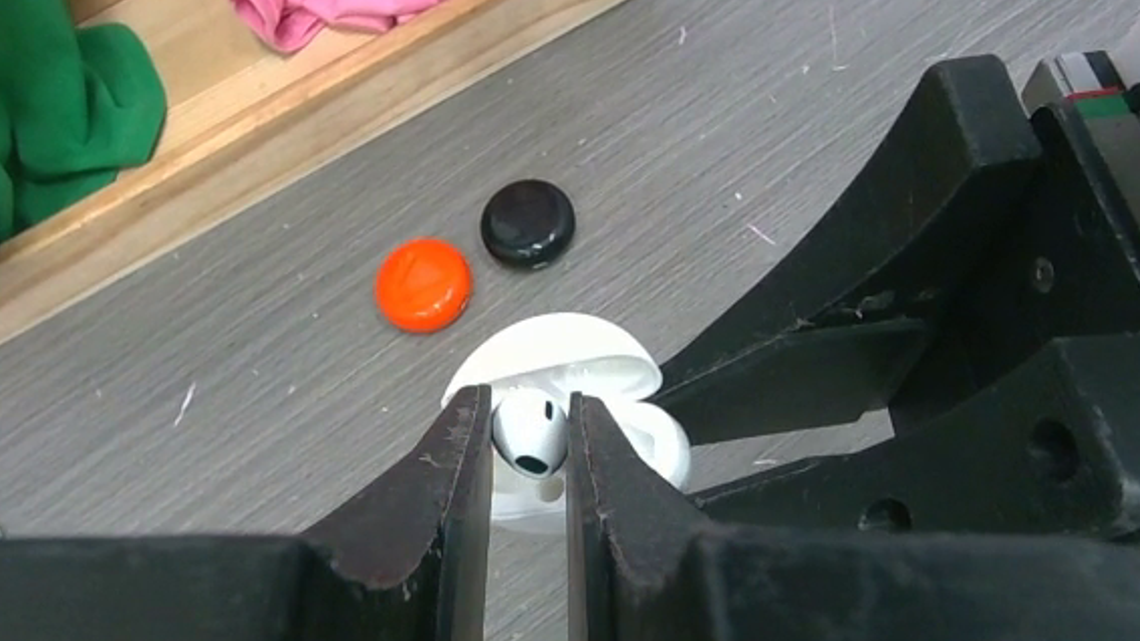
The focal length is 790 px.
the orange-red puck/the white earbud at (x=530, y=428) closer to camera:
white earbud
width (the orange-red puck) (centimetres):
5
